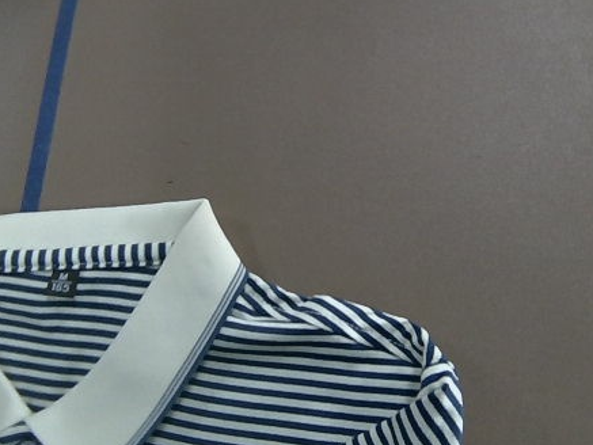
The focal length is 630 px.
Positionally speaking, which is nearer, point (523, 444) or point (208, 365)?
point (523, 444)

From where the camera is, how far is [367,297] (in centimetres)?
28.6

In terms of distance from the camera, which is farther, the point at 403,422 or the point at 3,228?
the point at 3,228

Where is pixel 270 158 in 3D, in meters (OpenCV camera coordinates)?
(-0.013, -0.032, 0.311)

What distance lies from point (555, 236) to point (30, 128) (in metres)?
0.272

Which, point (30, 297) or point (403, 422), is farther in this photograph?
point (30, 297)

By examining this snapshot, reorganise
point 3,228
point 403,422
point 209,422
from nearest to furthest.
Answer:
point 403,422
point 209,422
point 3,228

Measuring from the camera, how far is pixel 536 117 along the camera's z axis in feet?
0.954

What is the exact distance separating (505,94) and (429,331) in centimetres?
11.9

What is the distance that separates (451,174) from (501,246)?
0.041 metres

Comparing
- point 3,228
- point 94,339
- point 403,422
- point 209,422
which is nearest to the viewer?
point 403,422

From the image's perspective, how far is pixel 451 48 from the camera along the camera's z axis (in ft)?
1.008

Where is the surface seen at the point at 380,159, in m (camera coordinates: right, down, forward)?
(0.041, -0.030, 0.300)

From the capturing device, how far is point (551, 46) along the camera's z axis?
29.8 cm

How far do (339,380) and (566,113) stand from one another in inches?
6.38

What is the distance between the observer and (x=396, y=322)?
0.275 metres

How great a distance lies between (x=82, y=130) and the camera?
1.097 feet

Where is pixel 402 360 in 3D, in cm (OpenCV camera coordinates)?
(4.6, 6.0, 27.1)

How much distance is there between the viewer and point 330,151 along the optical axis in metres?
0.306

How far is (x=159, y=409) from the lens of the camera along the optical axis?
28.2cm

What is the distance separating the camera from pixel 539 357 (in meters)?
0.265

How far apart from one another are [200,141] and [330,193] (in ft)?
0.240

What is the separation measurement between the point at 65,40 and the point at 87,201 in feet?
0.313
